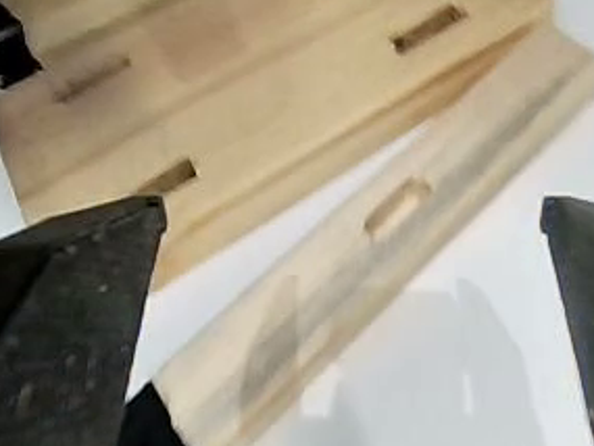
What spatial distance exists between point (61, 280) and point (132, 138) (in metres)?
0.193

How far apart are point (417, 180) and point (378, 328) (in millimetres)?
54

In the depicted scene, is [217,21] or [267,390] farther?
[217,21]

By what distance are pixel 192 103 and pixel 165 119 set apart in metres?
0.013

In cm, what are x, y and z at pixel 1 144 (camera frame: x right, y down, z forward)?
(-12.3, -3.4, 28.4)

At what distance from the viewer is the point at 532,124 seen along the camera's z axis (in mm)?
224

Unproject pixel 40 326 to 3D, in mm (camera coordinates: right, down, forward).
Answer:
(-27, 11, 72)

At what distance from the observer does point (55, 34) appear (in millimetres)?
320

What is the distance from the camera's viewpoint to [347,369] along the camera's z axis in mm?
205

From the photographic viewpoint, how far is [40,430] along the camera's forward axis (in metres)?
0.072

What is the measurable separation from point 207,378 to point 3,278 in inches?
5.70

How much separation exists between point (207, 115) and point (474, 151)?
0.106 metres

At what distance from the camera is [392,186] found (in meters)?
0.225

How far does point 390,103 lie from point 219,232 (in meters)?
0.078

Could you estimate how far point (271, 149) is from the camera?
9.22 inches

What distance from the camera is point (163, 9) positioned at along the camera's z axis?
0.308 metres

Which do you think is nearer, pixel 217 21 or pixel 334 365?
pixel 334 365

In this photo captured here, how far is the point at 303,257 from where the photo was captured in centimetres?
22.3

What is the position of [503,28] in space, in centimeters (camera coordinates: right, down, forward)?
(8.1, -7.7, 23.7)

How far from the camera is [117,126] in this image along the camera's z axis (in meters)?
0.269
